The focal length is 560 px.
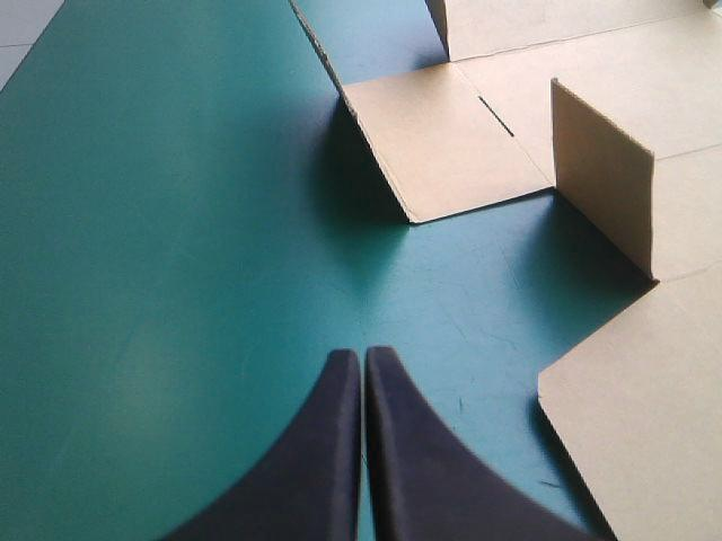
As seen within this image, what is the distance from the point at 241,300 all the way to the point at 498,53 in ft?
1.120

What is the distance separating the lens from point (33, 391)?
30.3 centimetres

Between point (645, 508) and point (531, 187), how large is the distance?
0.212m

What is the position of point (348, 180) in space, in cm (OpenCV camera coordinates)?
(-0.6, -4.5, 40.8)

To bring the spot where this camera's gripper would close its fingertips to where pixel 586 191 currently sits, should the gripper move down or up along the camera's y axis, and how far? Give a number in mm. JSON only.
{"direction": "up", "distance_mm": 64}

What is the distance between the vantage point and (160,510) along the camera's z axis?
0.257 m

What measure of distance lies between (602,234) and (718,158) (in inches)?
4.83

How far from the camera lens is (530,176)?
1.307ft

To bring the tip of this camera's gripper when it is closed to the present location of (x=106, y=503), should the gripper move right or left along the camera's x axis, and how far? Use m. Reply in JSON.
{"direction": "left", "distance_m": 0.117}

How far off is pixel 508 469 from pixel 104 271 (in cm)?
26.7

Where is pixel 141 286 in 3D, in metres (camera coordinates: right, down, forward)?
(-0.134, 0.027, 0.349)

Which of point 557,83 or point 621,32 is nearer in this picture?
point 557,83

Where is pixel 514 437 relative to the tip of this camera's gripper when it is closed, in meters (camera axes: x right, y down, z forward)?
(0.074, 0.062, 0.149)

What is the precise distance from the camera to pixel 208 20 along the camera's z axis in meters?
0.602

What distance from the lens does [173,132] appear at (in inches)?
18.20

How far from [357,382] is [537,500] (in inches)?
7.55

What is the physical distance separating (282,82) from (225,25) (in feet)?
0.454

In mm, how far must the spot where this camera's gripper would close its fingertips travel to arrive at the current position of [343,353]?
13

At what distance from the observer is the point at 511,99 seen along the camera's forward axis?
0.465 m

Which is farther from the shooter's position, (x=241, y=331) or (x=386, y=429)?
(x=241, y=331)

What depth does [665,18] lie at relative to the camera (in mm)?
542

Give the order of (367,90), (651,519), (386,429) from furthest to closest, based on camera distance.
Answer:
(367,90), (651,519), (386,429)

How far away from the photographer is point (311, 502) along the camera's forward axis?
65 mm

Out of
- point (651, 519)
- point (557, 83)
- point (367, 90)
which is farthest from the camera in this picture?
point (367, 90)

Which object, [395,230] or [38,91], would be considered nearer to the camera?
[395,230]

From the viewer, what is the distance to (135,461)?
273mm

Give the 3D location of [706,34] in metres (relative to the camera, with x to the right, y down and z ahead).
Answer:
(0.322, -0.192, 0.518)
